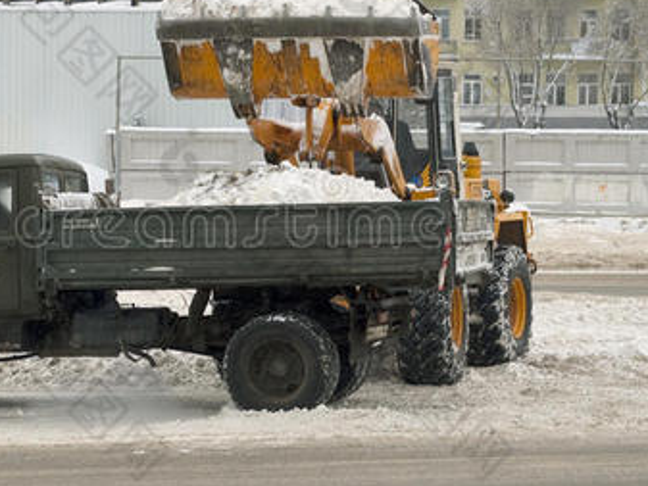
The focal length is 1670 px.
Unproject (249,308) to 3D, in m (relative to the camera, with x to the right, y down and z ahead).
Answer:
(-0.57, 0.50, 12.74)

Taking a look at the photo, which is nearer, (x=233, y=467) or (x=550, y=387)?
(x=233, y=467)

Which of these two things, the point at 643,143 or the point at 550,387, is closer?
the point at 550,387

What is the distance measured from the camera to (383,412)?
39.9ft

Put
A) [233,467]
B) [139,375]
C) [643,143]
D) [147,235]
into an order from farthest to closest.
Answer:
[643,143], [139,375], [147,235], [233,467]

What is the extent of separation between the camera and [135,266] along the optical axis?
12.2 metres

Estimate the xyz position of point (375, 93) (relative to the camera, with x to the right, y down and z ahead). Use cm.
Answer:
(42, -120, 1335)

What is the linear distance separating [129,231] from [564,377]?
447 cm

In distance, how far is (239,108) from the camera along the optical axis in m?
13.5

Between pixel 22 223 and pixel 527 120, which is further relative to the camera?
pixel 527 120

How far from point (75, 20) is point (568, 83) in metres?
30.2

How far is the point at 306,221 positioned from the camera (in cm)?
1202

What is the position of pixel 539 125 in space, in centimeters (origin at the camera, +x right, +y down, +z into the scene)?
(532, -291, 4152)

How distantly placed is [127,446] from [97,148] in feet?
81.9

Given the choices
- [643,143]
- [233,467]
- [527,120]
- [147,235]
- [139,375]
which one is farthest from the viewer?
[527,120]

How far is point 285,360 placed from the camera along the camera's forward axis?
12.3m

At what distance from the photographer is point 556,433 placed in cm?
1137

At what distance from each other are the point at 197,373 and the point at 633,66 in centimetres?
3661

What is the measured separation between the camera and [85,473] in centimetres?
1000

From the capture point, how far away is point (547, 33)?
5697cm

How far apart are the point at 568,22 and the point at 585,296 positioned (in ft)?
132

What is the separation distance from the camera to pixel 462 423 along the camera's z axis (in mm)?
11805

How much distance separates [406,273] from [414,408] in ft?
3.95
